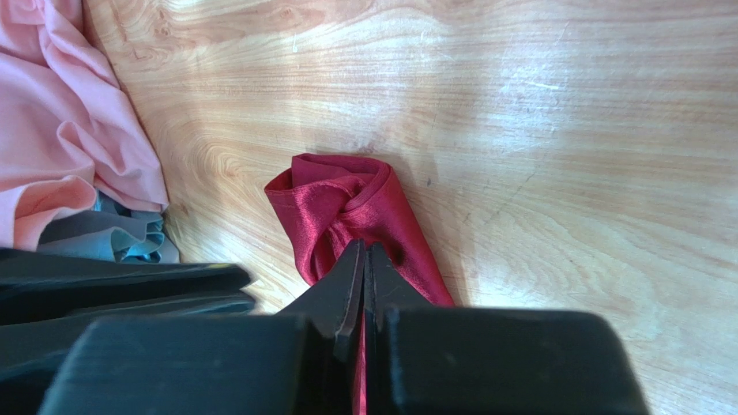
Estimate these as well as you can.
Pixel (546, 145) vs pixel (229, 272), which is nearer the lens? Pixel (546, 145)
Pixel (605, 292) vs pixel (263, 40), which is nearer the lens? Pixel (605, 292)
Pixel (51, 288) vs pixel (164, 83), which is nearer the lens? Pixel (51, 288)
